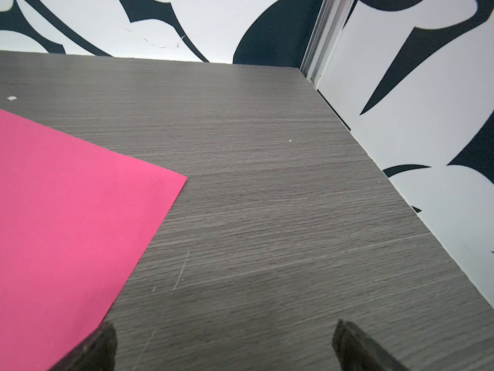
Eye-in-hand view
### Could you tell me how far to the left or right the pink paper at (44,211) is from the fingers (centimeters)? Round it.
left by 15cm

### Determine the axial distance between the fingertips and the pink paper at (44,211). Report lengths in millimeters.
~87mm

